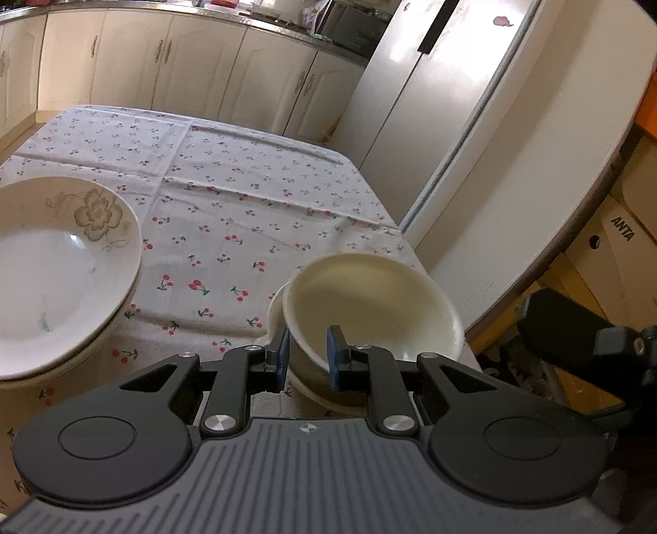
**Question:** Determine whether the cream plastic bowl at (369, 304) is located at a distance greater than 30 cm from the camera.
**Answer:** nope

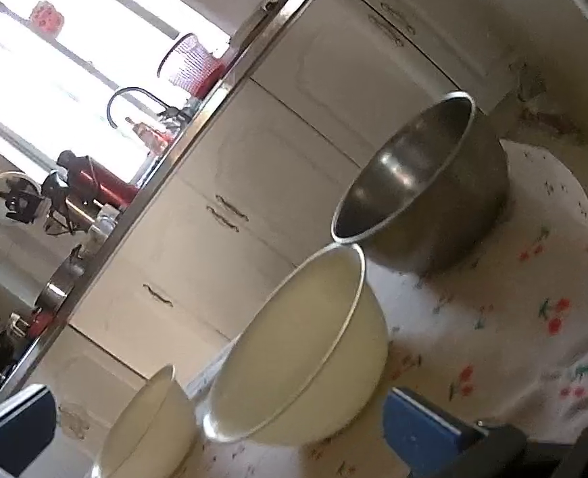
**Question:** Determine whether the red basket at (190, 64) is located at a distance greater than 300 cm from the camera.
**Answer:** nope

